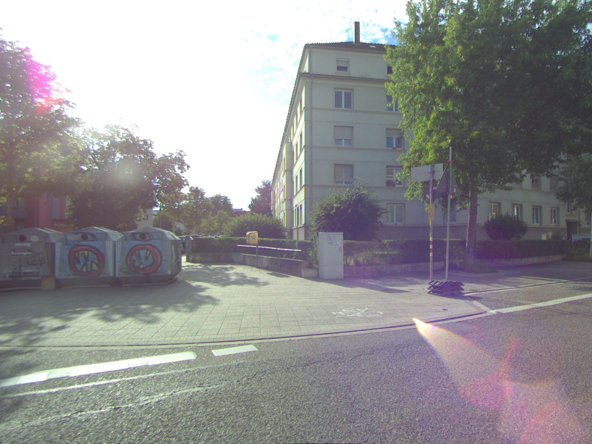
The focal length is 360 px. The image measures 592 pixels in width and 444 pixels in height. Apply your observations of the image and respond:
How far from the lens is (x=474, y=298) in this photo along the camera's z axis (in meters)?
7.68

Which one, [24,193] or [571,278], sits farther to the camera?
[24,193]

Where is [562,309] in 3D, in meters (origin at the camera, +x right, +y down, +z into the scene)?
(5.01, 1.58, 6.50)

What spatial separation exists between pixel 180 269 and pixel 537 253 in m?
17.7

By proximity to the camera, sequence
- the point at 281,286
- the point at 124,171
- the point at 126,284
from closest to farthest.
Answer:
the point at 281,286, the point at 126,284, the point at 124,171

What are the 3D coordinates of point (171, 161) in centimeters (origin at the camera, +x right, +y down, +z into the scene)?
(-694, -326, 2101)

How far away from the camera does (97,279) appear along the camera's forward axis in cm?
1068

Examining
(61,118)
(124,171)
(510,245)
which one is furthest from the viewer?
(124,171)

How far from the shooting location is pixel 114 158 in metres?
19.3

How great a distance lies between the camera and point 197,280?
411 inches

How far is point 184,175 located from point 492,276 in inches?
745

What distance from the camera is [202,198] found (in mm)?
51177

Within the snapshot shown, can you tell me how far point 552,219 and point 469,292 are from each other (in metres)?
32.0

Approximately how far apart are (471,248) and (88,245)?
14579mm

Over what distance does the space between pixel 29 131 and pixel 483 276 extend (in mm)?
15350

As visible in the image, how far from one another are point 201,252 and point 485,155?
13572mm

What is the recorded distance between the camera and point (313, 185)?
1142 inches

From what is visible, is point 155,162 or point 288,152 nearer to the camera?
point 155,162

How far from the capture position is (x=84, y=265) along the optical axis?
1042cm

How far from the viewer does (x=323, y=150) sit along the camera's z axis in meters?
29.2

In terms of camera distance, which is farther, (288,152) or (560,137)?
(288,152)

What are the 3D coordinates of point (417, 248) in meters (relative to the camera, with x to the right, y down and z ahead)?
(4.88, 1.04, 14.29)

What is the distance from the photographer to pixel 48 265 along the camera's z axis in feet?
34.4
